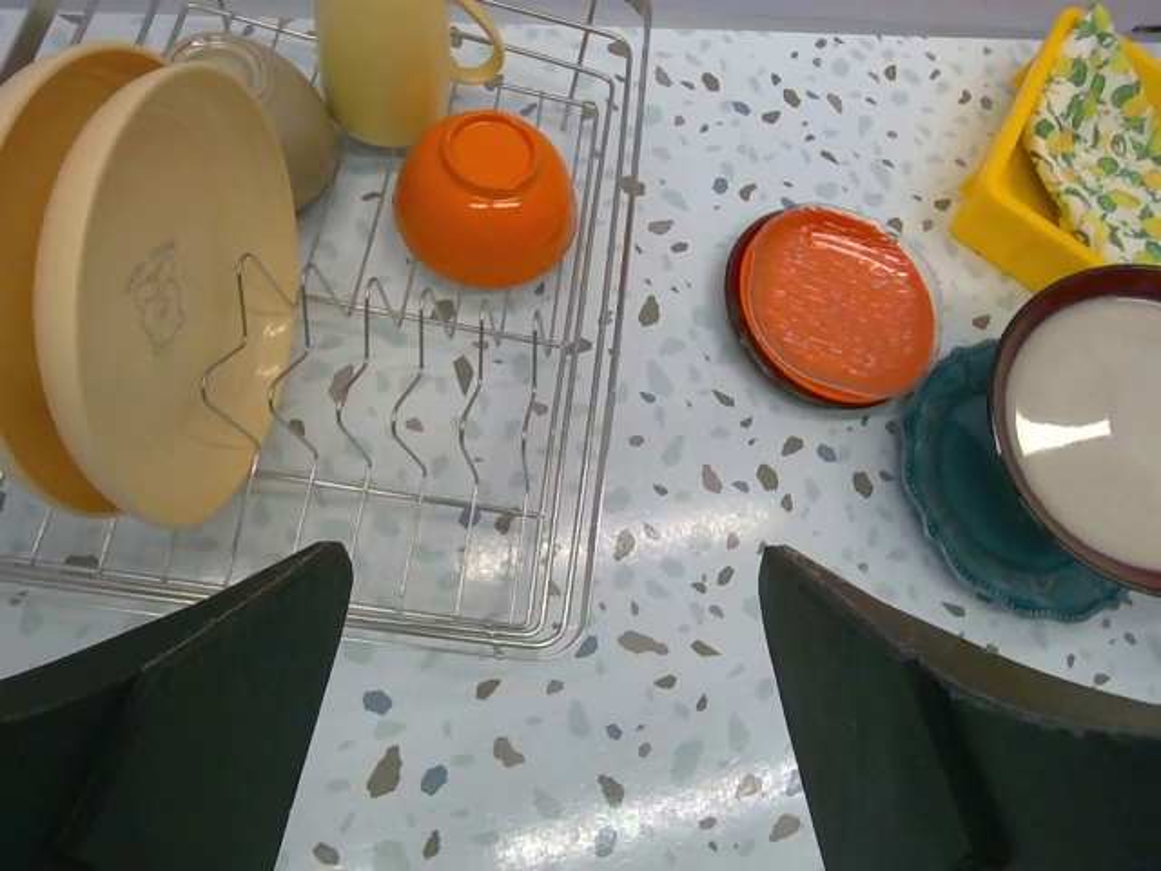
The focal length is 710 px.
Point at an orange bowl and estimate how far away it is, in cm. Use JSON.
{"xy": [485, 207], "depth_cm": 40.1}
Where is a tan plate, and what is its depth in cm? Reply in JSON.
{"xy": [171, 189], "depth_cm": 30.0}
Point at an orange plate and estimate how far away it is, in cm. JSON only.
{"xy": [837, 300], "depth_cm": 50.4}
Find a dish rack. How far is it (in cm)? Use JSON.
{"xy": [438, 443], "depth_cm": 43.1}
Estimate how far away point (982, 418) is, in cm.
50.9
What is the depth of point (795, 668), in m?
0.123
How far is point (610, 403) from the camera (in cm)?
46.3
